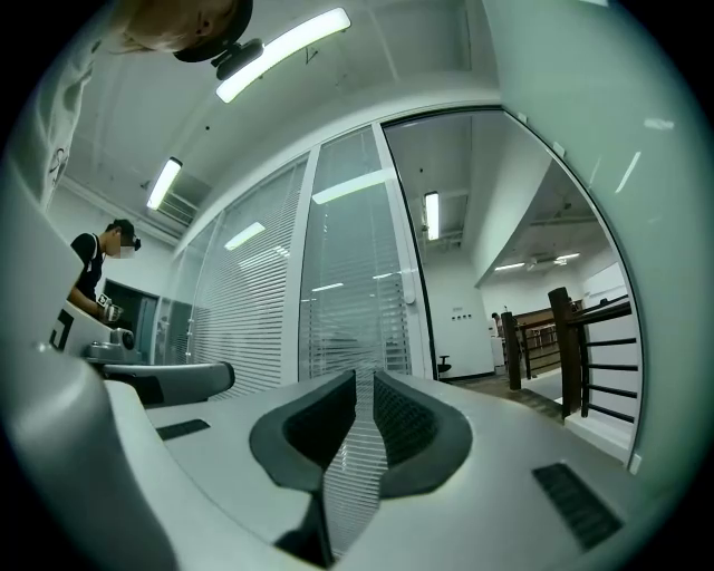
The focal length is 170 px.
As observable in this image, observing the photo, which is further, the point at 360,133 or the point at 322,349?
the point at 360,133

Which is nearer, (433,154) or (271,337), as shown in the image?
(271,337)

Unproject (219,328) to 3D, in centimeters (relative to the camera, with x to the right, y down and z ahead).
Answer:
(-83.7, 25.5, 82.2)

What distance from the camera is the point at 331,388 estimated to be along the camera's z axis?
8.0 centimetres

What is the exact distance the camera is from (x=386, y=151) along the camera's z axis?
71.6 centimetres

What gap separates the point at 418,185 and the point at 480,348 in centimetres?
368.2

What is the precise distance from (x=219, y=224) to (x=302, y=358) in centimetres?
166.2

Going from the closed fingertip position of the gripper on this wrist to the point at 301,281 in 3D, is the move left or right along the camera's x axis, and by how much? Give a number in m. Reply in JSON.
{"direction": "left", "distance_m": 0.223}

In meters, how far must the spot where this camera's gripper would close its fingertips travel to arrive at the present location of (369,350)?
0.41

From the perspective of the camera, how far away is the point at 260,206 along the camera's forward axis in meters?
1.05

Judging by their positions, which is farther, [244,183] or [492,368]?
[492,368]

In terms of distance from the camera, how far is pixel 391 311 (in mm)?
500

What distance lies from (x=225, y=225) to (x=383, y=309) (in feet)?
5.29

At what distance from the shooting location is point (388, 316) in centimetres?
49.8

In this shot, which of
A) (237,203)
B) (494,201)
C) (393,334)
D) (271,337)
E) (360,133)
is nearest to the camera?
(393,334)

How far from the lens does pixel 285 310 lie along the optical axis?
0.63 m

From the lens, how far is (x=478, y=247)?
302.5 cm

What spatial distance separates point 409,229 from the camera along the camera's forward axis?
53.2 cm

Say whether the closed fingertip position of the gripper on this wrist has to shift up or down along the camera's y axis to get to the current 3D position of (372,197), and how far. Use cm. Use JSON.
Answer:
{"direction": "up", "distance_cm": 42.4}

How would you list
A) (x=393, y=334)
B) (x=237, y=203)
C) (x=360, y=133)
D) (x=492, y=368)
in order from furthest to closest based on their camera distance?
(x=492, y=368), (x=237, y=203), (x=360, y=133), (x=393, y=334)

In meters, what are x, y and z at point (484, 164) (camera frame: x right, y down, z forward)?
(1.877, -1.823, 1.855)

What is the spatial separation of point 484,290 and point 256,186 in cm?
457.1

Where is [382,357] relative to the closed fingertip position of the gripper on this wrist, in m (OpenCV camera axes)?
(0.073, 0.157, 0.364)

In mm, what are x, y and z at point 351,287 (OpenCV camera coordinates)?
(-26, 5, 579)

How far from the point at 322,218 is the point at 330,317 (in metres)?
0.46

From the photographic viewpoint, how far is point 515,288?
3106 mm

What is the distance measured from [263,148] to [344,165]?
5.971 feet
